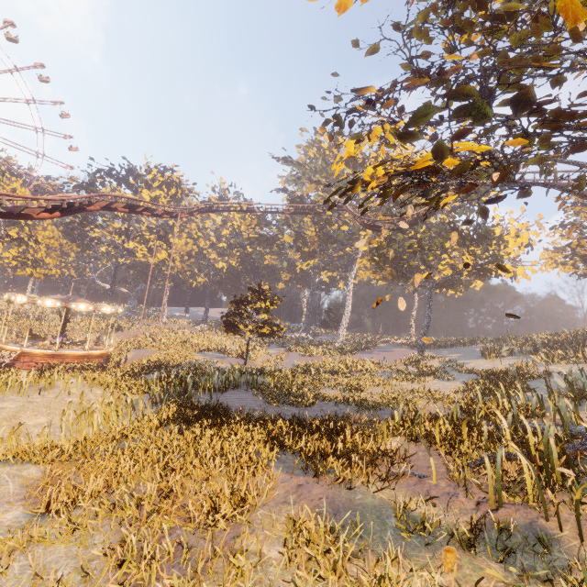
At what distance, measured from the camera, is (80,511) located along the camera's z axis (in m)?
5.45

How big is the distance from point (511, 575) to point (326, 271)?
183ft

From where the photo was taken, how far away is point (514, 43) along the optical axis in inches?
202

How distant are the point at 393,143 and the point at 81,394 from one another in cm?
1686

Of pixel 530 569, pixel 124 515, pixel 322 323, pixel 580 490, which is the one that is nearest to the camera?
pixel 530 569

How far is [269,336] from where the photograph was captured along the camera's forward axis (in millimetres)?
25953

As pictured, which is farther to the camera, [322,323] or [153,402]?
[322,323]

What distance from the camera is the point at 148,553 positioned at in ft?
13.5

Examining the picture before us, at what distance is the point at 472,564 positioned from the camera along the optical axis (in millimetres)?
3898

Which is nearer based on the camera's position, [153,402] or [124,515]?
[124,515]

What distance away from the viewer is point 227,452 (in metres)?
7.46

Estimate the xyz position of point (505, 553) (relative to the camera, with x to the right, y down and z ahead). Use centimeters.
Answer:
(276, 337, 381)

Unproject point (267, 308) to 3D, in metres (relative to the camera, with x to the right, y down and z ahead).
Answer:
(-2.25, 1.30, 25.22)

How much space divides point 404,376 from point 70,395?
18616mm

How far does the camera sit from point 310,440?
7.63 m

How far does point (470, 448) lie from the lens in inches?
271

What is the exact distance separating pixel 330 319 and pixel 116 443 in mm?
46121

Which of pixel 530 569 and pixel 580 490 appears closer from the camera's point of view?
pixel 530 569

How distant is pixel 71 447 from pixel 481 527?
9494mm

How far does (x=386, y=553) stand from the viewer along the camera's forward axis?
13.0ft

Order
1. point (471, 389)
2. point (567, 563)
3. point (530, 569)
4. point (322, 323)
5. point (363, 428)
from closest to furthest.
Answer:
point (530, 569)
point (567, 563)
point (363, 428)
point (471, 389)
point (322, 323)

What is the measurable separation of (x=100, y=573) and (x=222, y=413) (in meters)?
6.82

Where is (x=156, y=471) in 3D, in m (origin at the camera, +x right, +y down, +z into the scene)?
(-3.22, 4.19, 6.89)
